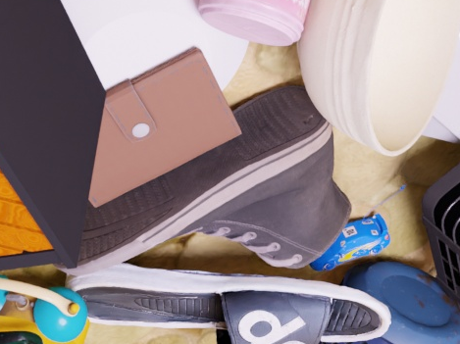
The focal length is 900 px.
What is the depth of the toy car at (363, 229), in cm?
76.8
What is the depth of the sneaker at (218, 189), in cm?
69.2
